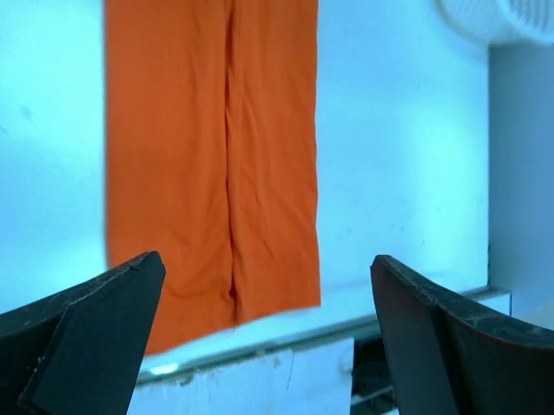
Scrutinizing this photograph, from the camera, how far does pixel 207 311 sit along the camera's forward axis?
33.7 centimetres

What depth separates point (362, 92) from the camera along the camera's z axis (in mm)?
464

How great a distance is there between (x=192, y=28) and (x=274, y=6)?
9.4cm

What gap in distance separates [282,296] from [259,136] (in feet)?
0.525

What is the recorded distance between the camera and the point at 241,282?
34.6cm

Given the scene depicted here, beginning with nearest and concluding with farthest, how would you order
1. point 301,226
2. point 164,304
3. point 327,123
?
point 164,304 → point 301,226 → point 327,123

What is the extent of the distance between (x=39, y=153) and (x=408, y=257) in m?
0.437

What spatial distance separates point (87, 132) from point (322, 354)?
1.058 feet

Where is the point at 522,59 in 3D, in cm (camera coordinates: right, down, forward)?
(41.3, -25.0, 64.4)

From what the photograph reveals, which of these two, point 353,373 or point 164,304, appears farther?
point 353,373

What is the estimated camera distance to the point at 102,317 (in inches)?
4.00

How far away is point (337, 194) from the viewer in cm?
44.0

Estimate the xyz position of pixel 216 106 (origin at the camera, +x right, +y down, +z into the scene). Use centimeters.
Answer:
(-5.4, -8.9, 34.5)

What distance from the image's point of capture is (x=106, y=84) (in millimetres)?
298

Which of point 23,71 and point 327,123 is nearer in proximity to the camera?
point 23,71

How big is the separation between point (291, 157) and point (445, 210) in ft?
0.964

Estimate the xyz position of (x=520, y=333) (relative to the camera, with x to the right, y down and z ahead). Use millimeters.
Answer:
(46, 24, 71)

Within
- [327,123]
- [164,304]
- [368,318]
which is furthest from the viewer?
[368,318]

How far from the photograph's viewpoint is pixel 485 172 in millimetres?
632

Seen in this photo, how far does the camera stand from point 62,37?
282 millimetres

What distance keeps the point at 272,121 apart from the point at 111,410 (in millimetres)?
311

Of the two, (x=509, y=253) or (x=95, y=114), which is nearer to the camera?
(x=95, y=114)

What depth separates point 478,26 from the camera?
56.2 centimetres
